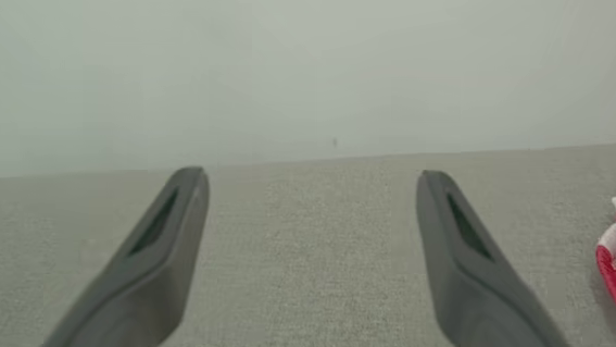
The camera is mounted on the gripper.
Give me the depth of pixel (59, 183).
Close to 504mm.
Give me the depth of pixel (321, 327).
Close to 278mm.
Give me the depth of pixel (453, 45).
Close to 587mm.
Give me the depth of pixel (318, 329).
Close to 277mm.
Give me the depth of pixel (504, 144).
Close to 637mm.
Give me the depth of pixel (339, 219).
Close to 358mm.
